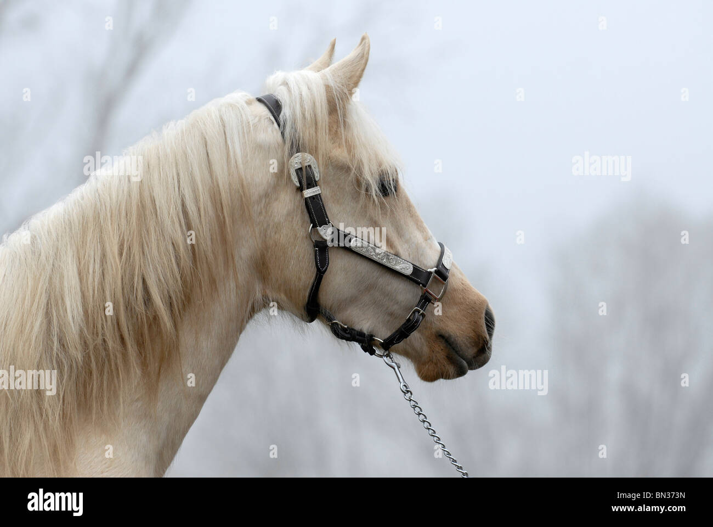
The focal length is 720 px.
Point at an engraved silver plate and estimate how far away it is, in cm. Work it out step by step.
Pixel: (380, 256)
Opposite edges: (349, 241), (412, 270)
Span in the image = √((412 - 349)² + (270 - 241)²) = 69 px
Actual span ≈ 12.3 cm
Distance from the camera = focal length · actual span / span in the image = 720 · 12.3 / 69 = 128.3 cm
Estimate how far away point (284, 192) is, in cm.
122.7
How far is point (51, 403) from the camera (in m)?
1.09
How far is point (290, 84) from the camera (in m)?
1.27
